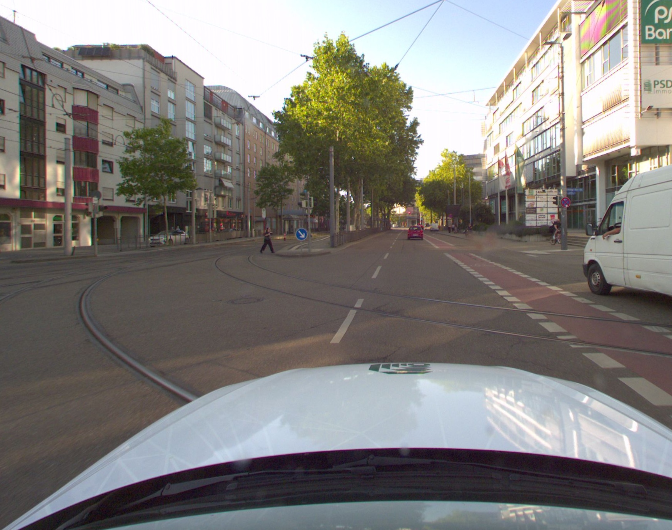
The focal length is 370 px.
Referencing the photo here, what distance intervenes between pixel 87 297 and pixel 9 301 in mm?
1578

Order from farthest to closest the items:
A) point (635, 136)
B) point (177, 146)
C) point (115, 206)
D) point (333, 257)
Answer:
point (115, 206) → point (177, 146) → point (635, 136) → point (333, 257)

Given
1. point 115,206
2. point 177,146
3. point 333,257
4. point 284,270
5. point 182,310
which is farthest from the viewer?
point 115,206

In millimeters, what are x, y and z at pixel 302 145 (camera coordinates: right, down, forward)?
(-2158, -8210, 25773)

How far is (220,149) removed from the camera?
6434cm

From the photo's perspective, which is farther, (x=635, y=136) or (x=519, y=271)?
(x=635, y=136)

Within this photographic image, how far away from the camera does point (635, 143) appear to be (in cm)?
2329

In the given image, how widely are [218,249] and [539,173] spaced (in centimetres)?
3915

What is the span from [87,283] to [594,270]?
44.1 feet

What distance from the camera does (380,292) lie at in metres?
8.69

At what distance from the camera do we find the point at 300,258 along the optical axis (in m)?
18.2

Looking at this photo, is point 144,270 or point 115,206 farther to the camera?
point 115,206

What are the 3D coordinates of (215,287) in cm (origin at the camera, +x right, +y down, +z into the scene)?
(-298, 52, 1033)

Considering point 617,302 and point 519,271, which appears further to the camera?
point 519,271

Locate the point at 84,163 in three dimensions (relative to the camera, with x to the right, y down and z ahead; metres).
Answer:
(-22.64, -9.43, 37.61)

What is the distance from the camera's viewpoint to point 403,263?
14.5 meters

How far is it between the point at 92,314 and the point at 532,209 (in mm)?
28809

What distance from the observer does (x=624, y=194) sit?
6.31 metres

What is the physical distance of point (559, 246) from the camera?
2141 cm

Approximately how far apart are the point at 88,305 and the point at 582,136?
38.7 metres

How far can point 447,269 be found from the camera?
12377mm

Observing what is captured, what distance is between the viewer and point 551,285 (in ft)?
28.4

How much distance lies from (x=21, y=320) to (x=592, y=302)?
33.8 feet
